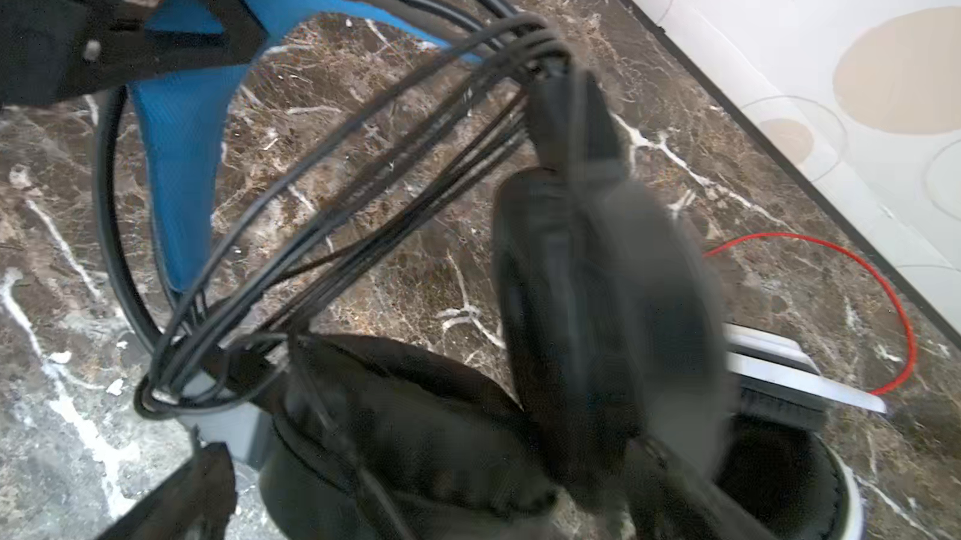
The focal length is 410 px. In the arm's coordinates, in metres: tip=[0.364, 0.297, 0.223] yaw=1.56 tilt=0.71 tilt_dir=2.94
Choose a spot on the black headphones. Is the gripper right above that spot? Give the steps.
Black headphones: pixel (180, 166)
Going straight down, the gripper lands at: (380, 371)
Gap right in the picture ≈ -0.084 m
Gap up in the picture ≈ 0.082 m
Picture right, in the arm's axes = (cos(yaw), sin(yaw)) = (cos(1.56), sin(1.56)) = (0.011, 1.000)
Picture up, in the arm's axes = (-sin(yaw), cos(yaw)) = (-1.000, 0.011)
Move = gap right * picture right + gap up * picture up = -0.084 * (0.011, 1.000) + 0.082 * (-1.000, 0.011) = (-0.083, -0.083) m
New position = tip + move = (0.364, 0.297) + (-0.083, -0.083) = (0.281, 0.214) m
Length of the move = sqrt((-0.083)^2 + (-0.083)^2) = 0.117 m
Lined up (within 0.02 m)? 0.117 >= 0.02, so no
